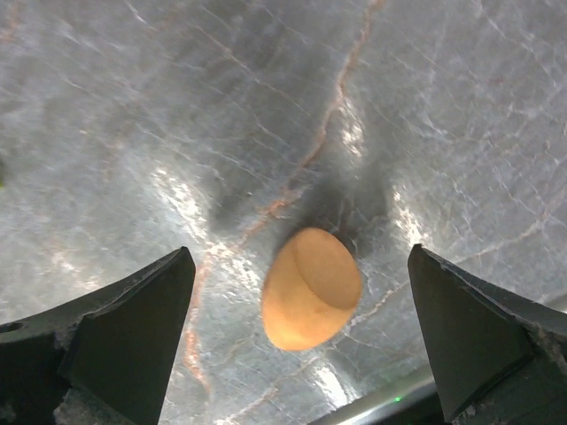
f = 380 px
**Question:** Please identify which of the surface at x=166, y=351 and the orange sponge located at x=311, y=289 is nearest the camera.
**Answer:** the surface at x=166, y=351

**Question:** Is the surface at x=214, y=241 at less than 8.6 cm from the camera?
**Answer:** no

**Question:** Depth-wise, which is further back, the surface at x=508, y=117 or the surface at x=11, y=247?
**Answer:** the surface at x=11, y=247

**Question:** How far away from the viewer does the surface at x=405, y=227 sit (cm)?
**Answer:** 17.4 cm

